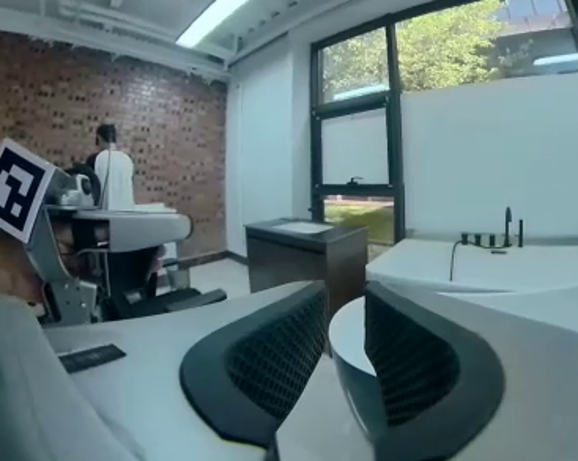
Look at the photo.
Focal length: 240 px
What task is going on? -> The gripper isn't holding anything, so the exact task isn't clear from this photo.
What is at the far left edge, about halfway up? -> It is a black and white square marker, like a printed tag.
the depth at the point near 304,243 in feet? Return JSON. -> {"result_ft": 6.5}
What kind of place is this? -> A bright indoor room with bathroom fixtures
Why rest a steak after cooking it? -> Resting lets the juices settle, so less runs out when you cut it.
